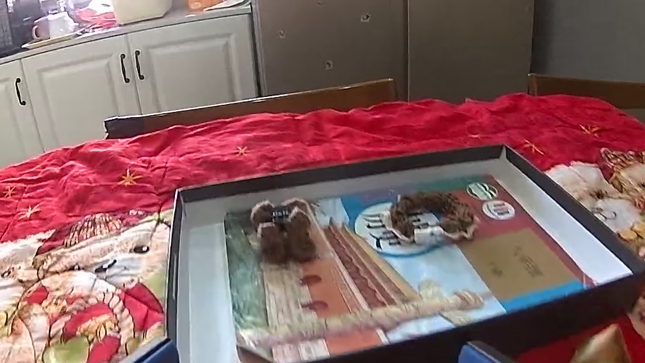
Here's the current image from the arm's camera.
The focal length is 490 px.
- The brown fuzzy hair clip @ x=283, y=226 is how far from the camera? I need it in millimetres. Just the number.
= 364
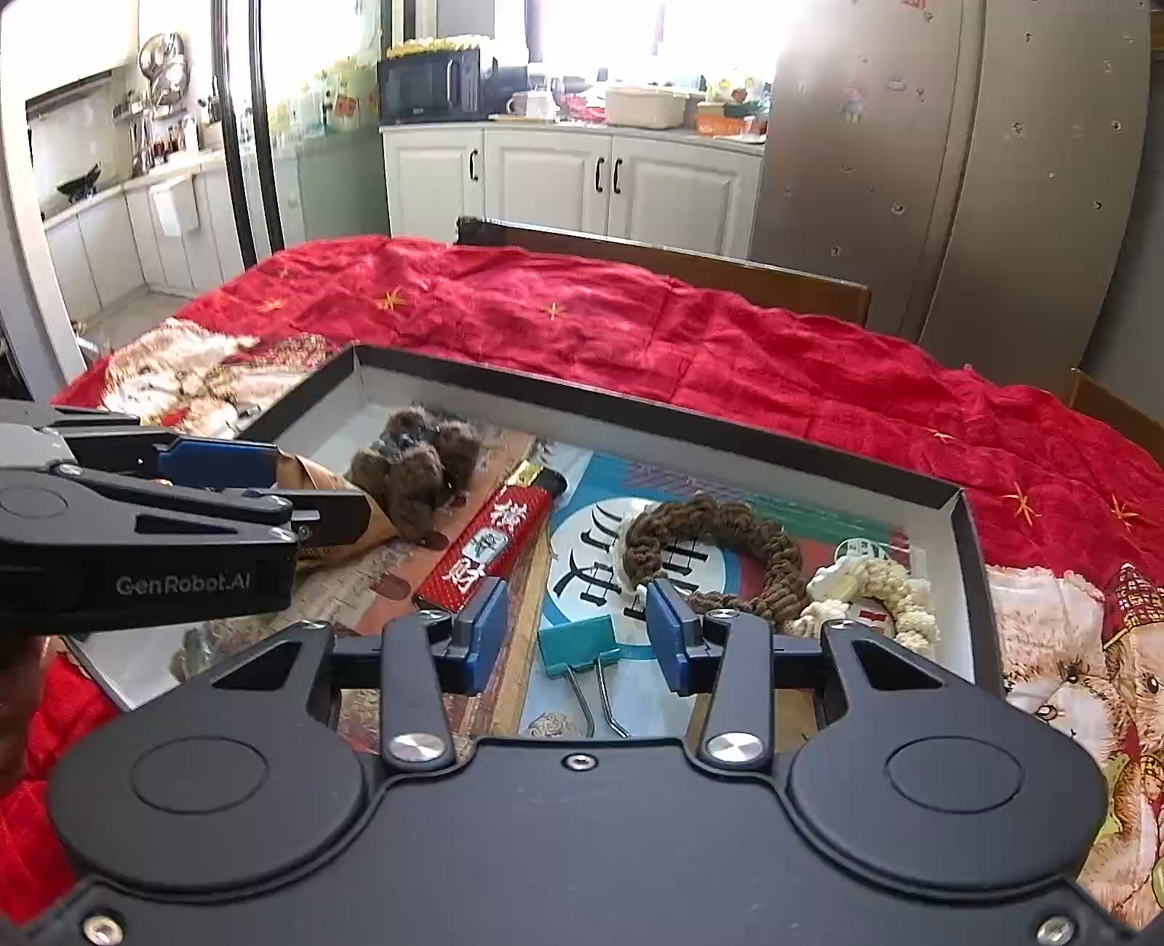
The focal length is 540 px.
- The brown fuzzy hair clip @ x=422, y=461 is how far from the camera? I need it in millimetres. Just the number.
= 207
